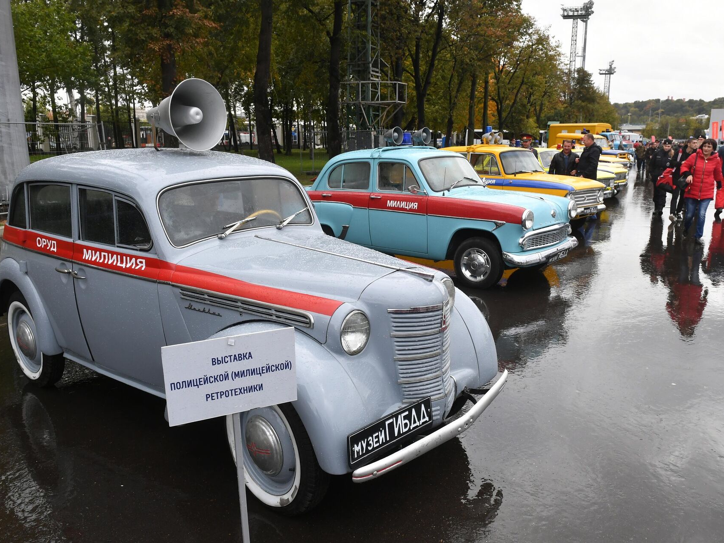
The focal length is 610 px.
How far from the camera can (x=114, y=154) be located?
4960 mm

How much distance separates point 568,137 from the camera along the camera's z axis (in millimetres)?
30977

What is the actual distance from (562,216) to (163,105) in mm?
6373

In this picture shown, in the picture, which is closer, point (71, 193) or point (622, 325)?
point (71, 193)

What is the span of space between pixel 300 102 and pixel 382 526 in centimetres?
3910

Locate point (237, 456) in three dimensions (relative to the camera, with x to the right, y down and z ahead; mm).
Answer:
(-586, 876, 2905)

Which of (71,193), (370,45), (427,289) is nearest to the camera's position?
(427,289)

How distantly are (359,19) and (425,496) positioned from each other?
21639 millimetres

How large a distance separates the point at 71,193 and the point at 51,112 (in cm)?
6400

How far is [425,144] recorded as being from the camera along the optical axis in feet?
34.7

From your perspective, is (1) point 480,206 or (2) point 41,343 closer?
(2) point 41,343

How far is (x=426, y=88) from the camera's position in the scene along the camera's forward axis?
28122mm

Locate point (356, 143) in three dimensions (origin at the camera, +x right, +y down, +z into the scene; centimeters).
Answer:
(-18, -462, 2203)

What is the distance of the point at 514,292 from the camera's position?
8.57 m

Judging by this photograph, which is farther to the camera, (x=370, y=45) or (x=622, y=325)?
(x=370, y=45)

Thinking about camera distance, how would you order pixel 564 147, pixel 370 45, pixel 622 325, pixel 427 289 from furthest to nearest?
pixel 370 45 > pixel 564 147 > pixel 622 325 > pixel 427 289

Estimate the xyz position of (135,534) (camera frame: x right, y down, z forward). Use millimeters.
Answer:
(-1259, 1463, 3440)

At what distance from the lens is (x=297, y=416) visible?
3.32 metres

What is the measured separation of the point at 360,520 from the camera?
11.6 ft

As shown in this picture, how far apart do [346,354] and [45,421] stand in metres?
2.81

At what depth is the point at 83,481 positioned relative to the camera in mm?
3988

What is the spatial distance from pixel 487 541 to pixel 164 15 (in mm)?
16219

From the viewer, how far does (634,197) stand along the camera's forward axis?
2167cm
